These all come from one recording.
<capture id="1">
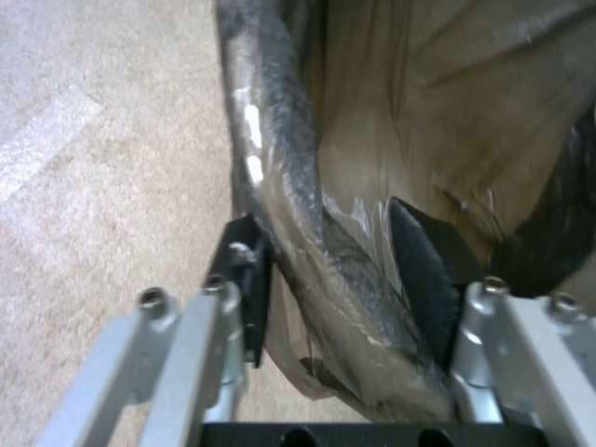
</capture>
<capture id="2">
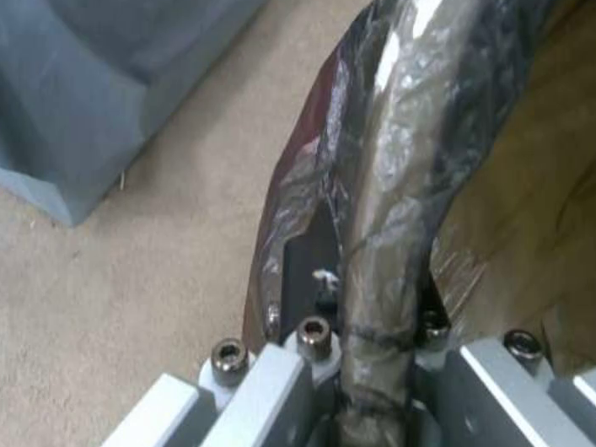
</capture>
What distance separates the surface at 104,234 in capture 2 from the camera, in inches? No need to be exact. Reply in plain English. It's 21 inches away.
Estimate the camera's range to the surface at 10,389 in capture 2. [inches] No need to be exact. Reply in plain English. It's about 17 inches away.
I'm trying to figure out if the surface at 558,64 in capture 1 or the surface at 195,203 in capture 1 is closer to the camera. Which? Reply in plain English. The surface at 558,64 in capture 1, by the look of it.
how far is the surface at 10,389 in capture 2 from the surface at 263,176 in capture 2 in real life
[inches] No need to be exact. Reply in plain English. I get 14 inches.
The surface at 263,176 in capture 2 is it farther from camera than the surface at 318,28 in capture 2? No.
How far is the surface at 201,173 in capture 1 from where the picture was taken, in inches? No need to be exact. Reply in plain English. I'd say 13 inches.
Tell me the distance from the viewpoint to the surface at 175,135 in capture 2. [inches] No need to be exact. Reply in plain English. Approximately 25 inches.
